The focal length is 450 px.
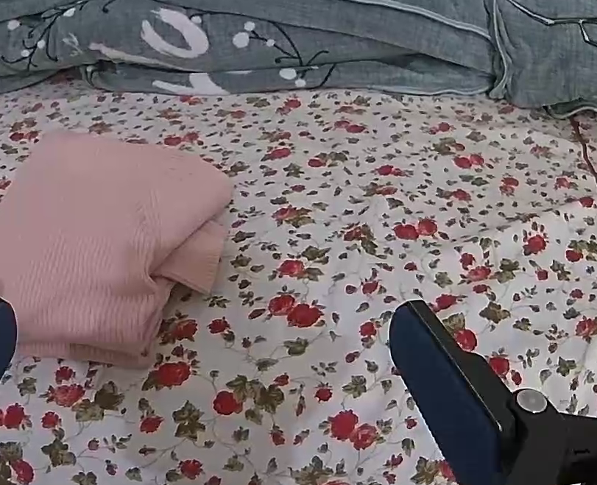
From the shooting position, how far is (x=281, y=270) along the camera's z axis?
369mm

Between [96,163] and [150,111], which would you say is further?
[150,111]

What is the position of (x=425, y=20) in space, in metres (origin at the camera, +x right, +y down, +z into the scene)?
(0.182, -0.283, 0.537)

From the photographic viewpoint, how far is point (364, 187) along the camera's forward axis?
45.9 cm

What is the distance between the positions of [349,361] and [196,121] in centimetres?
37.9

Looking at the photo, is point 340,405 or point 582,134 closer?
point 340,405

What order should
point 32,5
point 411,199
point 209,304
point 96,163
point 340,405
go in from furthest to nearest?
point 32,5
point 411,199
point 96,163
point 209,304
point 340,405

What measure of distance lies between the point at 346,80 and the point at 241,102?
14.8 centimetres

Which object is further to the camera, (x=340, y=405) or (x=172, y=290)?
(x=172, y=290)

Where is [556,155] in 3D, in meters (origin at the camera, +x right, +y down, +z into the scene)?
(0.340, -0.095, 0.515)

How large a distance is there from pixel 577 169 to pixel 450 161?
0.18 meters

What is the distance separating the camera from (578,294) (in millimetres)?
348

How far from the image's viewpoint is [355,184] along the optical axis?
1.509 ft

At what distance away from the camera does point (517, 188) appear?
0.47m

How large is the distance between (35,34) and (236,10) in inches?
12.15

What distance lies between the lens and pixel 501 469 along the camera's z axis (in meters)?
0.07

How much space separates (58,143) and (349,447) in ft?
1.33

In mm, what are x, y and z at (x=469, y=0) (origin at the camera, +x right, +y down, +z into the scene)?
(254, -317, 536)

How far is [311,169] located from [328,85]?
18.0cm

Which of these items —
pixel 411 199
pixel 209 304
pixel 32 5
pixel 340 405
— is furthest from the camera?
pixel 32 5

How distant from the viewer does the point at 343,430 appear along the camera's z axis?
0.28m

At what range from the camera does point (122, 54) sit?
55.9 cm

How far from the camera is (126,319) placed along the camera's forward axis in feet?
0.89
